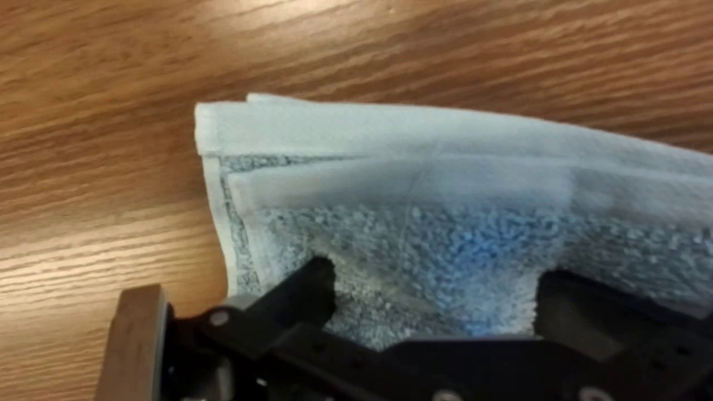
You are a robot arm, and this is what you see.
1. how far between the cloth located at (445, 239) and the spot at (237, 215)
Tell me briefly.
Estimated: 0.076 m.
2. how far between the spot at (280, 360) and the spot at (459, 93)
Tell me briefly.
Estimated: 0.094 m.
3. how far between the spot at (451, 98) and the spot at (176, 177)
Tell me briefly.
Estimated: 0.104 m.
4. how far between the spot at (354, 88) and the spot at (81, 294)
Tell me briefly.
Estimated: 0.149 m.
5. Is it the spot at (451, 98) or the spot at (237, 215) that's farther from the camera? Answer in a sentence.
The spot at (237, 215) is deeper.
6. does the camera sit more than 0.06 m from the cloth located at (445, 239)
yes
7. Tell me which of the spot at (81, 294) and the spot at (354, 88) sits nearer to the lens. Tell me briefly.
the spot at (354, 88)
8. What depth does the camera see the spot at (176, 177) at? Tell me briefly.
Close to 0.154 m.
